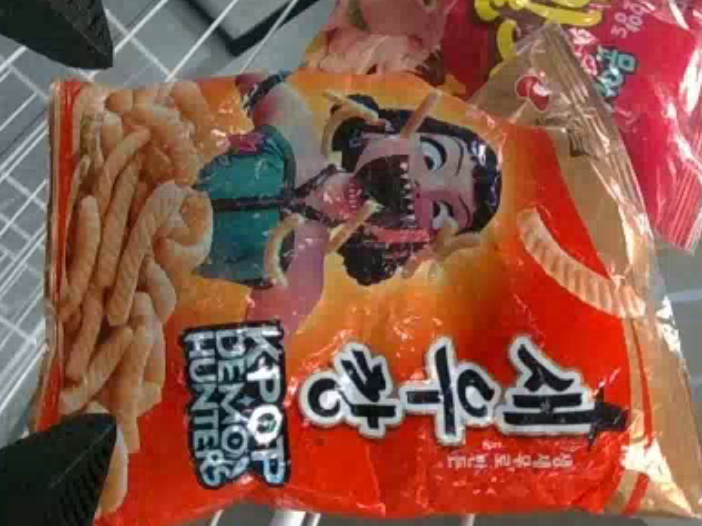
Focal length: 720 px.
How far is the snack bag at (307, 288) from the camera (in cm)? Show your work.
Actual size ≈ 20.4 cm
Edges: (47, 301), (656, 271)
Apparent size = sqrt((656 - 47)^2 + (301 - 271)^2) = 610 px
Distance from the camera = focal length * actual size / apparent size = 720 * 20.4 / 610 = 24.1 cm
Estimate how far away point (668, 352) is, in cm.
22.7
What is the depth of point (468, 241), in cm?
22.5
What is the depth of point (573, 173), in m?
0.226
